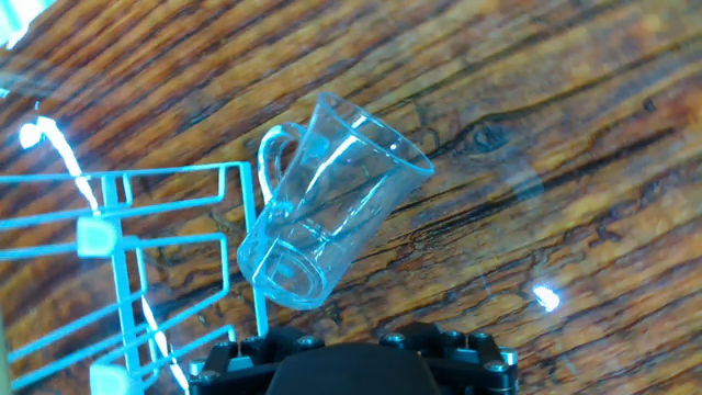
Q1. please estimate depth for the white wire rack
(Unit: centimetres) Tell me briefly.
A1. Depth: 42.3 centimeters.

